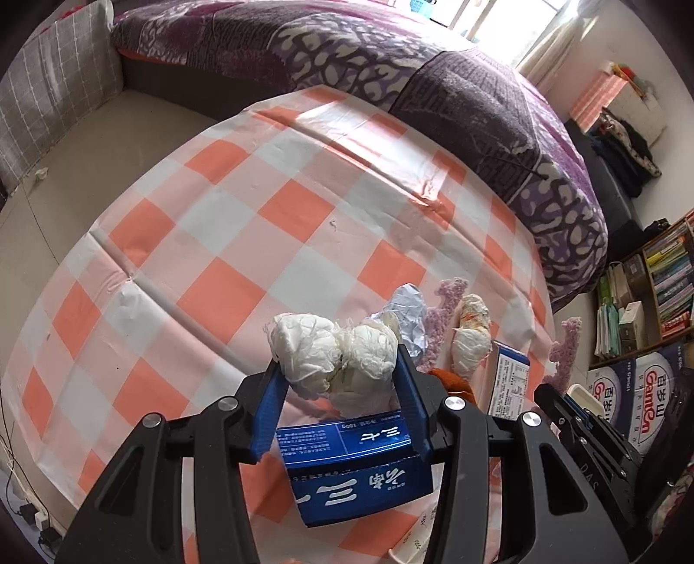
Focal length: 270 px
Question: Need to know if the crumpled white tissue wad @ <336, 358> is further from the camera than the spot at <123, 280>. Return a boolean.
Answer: False

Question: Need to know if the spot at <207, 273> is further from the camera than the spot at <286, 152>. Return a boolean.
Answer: False

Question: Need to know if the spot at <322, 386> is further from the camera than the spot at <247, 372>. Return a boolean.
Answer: False

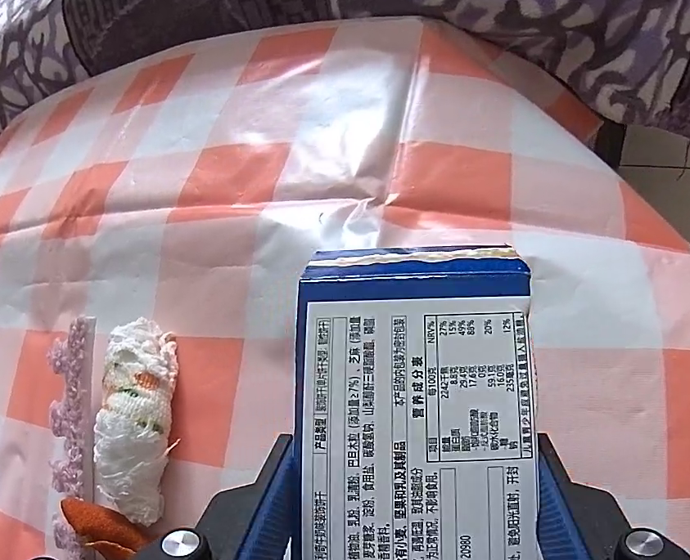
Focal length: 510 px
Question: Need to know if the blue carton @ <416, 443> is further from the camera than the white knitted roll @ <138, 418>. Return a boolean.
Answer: False

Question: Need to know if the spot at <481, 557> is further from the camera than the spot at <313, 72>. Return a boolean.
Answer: False

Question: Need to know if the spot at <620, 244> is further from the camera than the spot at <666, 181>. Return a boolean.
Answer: False

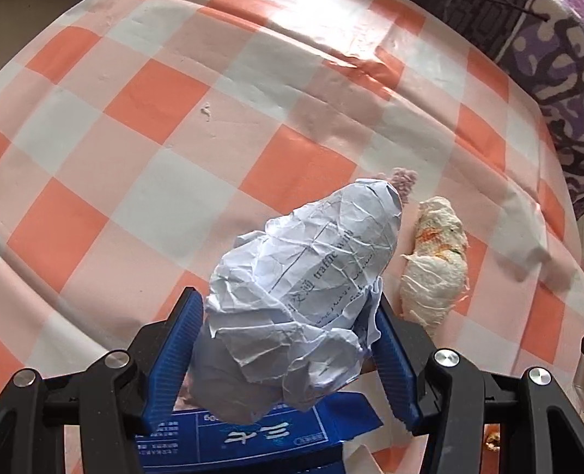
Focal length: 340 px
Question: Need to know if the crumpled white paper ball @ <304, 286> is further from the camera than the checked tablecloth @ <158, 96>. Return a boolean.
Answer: False

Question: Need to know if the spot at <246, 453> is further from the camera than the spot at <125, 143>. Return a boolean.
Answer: False

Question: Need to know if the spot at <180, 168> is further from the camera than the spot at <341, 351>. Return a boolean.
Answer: True

